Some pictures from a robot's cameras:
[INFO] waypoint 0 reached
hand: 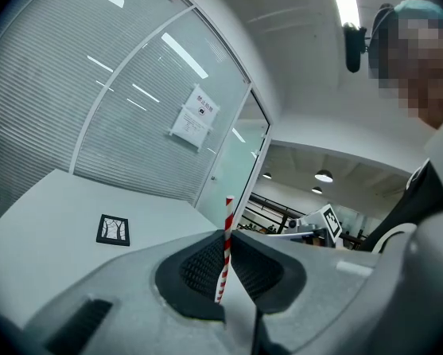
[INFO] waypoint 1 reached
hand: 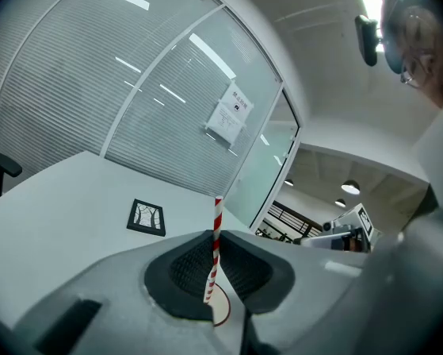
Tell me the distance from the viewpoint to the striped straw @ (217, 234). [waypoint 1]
About 0.3 ft.
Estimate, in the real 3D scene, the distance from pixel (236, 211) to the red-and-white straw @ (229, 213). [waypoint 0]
About 6.7 ft.
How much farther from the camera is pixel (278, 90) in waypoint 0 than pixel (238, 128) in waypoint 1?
2.7 ft.
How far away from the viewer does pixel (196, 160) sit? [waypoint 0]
About 3.7 ft.
